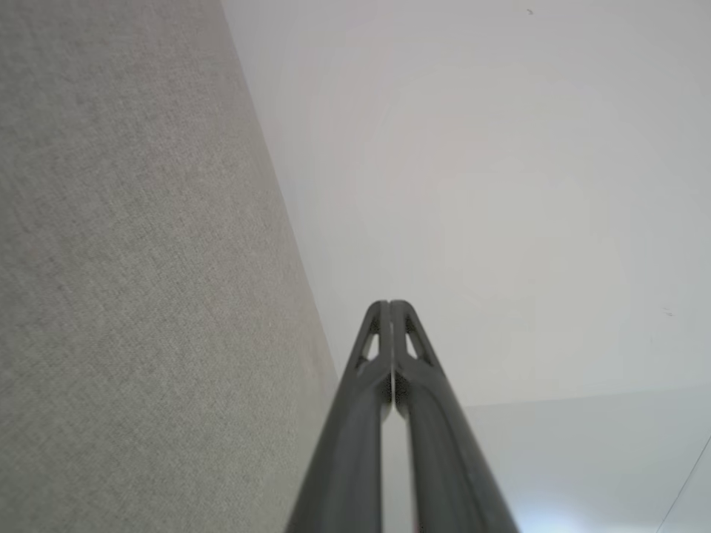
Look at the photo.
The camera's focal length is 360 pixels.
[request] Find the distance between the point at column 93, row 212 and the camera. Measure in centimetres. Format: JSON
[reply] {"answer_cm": 17.1}
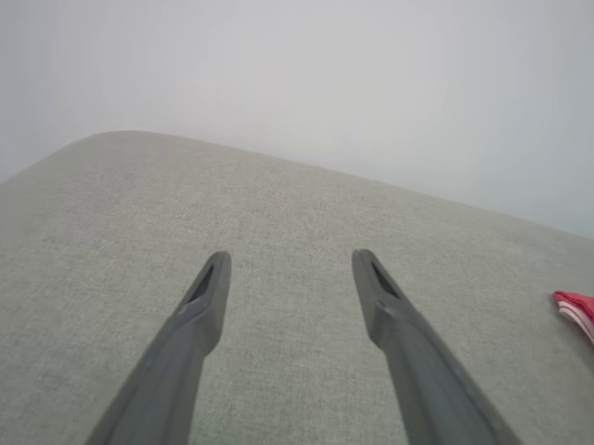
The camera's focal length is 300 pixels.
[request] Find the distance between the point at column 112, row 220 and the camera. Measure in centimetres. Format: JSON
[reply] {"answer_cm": 24.6}
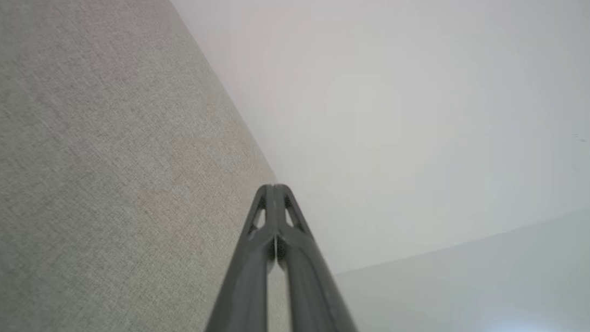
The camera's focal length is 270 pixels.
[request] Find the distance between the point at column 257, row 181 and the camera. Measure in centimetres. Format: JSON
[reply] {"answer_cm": 35.1}
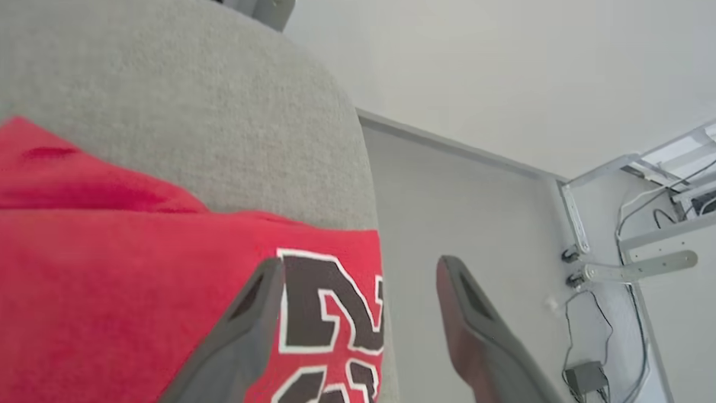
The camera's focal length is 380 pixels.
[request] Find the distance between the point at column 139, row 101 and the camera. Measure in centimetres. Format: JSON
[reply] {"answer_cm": 23.8}
